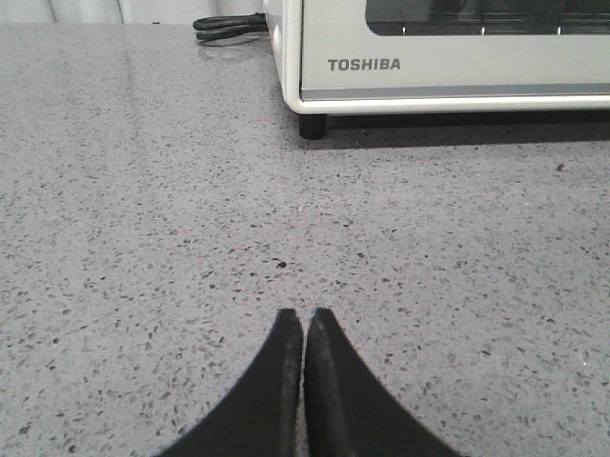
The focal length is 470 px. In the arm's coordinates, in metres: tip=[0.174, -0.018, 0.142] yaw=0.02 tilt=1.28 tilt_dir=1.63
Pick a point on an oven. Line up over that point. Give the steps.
Oven: pixel (448, 68)
Spot straight below the gripper: (312, 424)
Gap right in the image ≈ 0.079 m
Gap up in the image ≈ 0.180 m
Image right, in the arm's axes = (cos(yaw), sin(yaw)) = (cos(0.02), sin(0.02)) = (1.000, 0.020)
Image up, in the arm's axes = (-sin(yaw), cos(yaw)) = (-0.020, 1.000)
Move = gap right * image right + gap up * image up = 0.079 * (1.000, 0.020) + 0.180 * (-0.020, 1.000) = (0.075, 0.182) m
Goal = tip + move = (0.174, -0.018) + (0.075, 0.182) = (0.249, 0.164) m
Distance to move = sqrt(0.075^2 + 0.182^2) = 0.197 m
Lined up already (within 0.02 m)? 0.197 >= 0.02, so no
